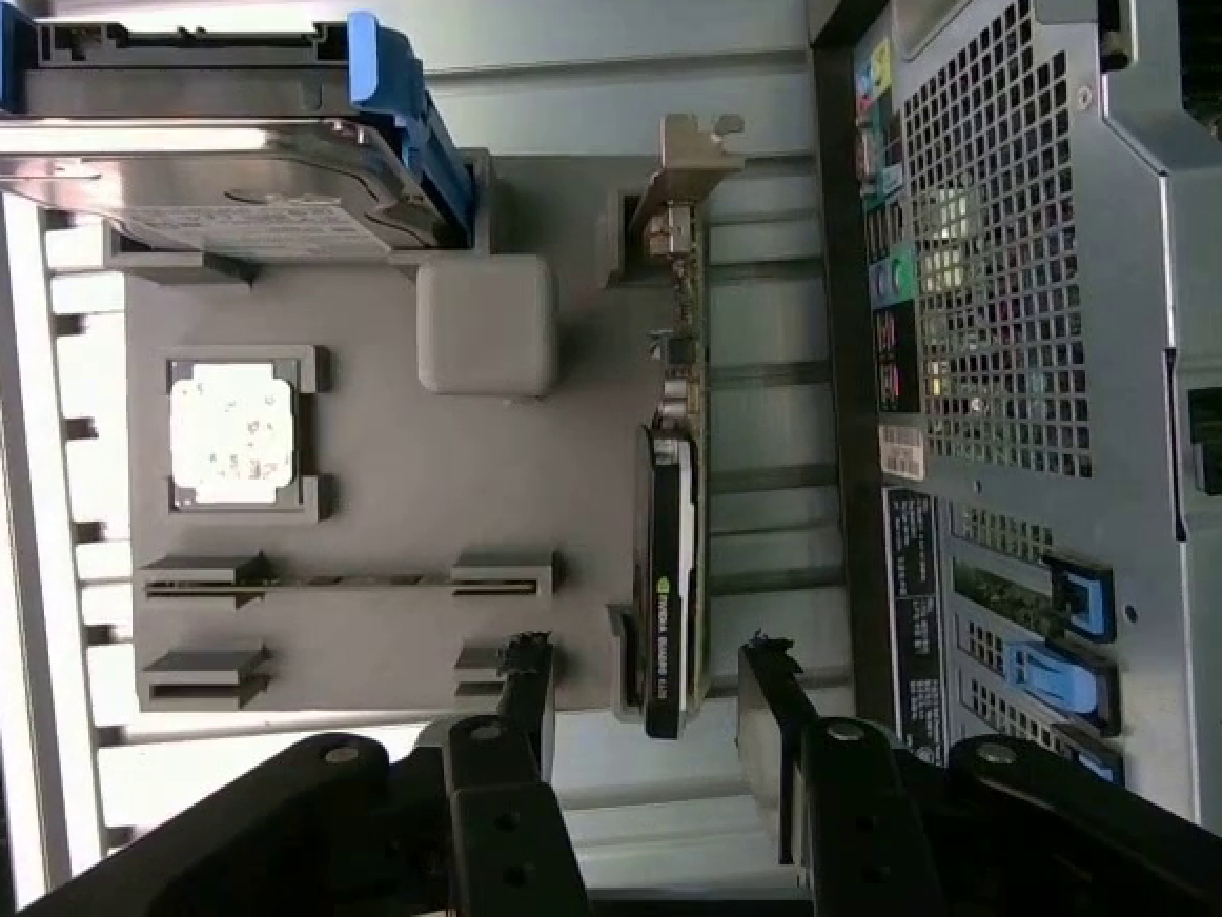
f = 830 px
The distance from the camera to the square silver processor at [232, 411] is 29 cm.
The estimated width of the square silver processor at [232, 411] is 4 cm.
